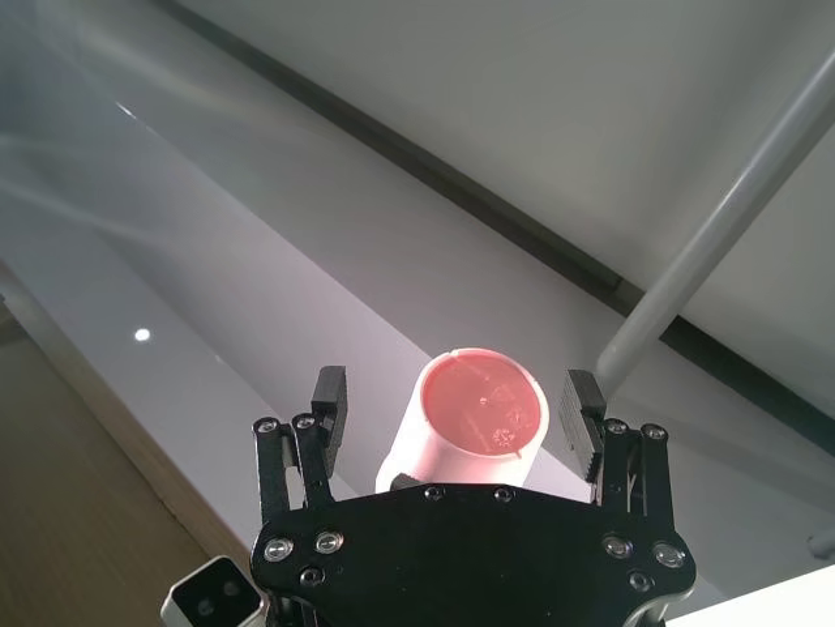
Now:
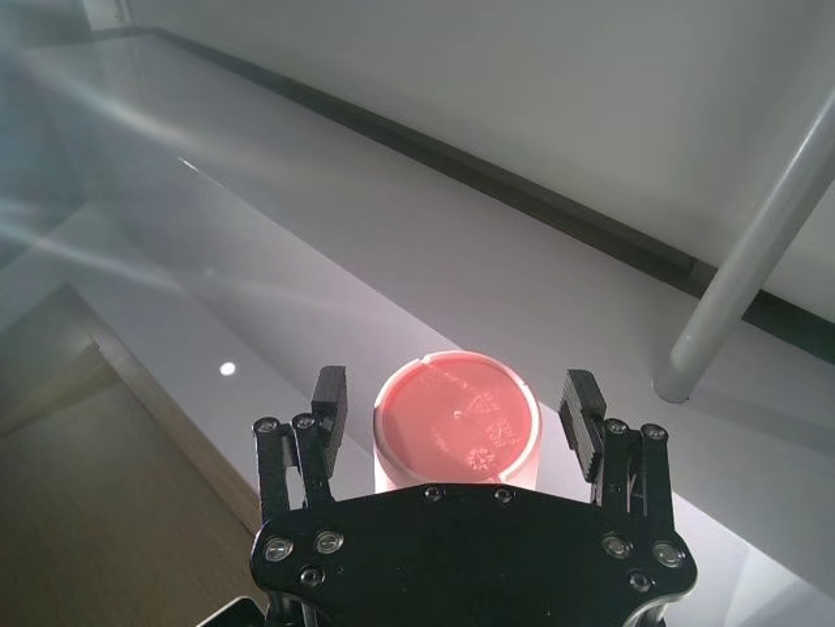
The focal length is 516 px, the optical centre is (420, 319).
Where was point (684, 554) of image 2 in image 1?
on the gripper
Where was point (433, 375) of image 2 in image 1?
[461, 367]
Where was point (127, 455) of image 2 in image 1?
[31, 418]
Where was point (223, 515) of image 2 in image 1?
[137, 487]
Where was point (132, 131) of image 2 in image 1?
[71, 72]
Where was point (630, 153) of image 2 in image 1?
[580, 176]
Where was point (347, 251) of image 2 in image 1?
[302, 232]
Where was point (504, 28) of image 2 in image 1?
[478, 39]
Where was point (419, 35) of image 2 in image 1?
[394, 29]
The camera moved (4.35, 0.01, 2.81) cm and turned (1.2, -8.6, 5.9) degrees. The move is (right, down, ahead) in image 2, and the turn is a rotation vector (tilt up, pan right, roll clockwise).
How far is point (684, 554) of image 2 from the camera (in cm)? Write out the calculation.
In image 1: it moves with the camera, so can't triangulate
Depth by eye ≈ 11.1 cm
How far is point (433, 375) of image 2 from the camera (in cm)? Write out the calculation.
In image 1: (461, 367)
Lens distortion: small
With the camera's turn undone = (461, 367) rotated by (-1.2, 8.6, -5.9) degrees = (546, 371)
Parallax in x = 546 − 433 = 113 px
Pixels from centre = 546 − 420 = 126 px
Depth = (focal length × move right − pixels from centre × move ahead) ÷ parallax = (516 × 4.35 − 126 × 2.81) ÷ 113 = (2244.6 − 354.06) ÷ 113 = 1890.54 ÷ 113 = 16.7 cm
